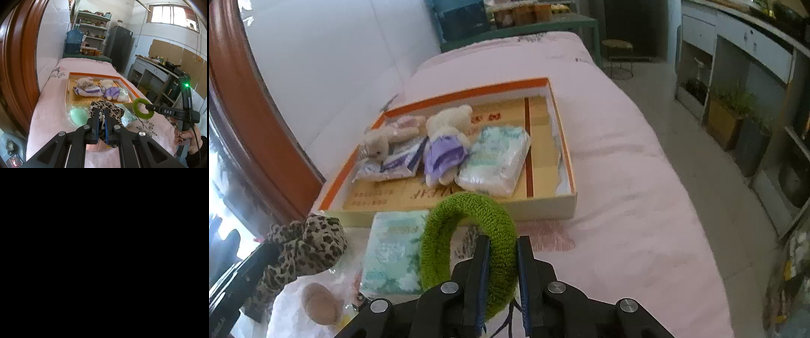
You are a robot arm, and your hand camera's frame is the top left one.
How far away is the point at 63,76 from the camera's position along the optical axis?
0.388 metres

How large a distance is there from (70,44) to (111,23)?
188.1 centimetres

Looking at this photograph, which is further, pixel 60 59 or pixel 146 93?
pixel 146 93

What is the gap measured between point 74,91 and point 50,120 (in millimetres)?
152

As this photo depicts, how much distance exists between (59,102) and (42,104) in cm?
6.2

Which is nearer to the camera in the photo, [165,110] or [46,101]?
[165,110]

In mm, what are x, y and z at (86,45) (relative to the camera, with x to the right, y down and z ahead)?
(-467, -1094, 2043)

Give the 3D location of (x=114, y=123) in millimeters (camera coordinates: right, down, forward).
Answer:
(13, 46, 86)

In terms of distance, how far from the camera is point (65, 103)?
0.193 metres

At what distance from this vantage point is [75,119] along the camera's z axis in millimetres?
167

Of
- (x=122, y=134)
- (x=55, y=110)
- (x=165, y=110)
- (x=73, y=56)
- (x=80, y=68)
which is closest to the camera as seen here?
(x=122, y=134)

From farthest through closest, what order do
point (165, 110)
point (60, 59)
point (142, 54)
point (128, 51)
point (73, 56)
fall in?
point (128, 51) → point (142, 54) → point (73, 56) → point (60, 59) → point (165, 110)

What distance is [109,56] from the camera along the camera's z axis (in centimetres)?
226.6

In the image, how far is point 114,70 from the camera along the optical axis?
734 millimetres

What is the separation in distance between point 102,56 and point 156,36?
1597mm

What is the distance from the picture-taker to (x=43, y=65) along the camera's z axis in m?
0.284

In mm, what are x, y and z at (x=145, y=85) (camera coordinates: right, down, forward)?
(835, 22, 1455)

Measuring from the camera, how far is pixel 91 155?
11.6cm

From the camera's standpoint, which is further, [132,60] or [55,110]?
[132,60]

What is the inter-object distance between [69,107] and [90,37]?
88.87 inches

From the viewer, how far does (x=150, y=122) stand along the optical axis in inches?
9.58

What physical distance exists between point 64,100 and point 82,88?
3.14 inches

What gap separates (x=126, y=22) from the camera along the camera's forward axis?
88.50 inches
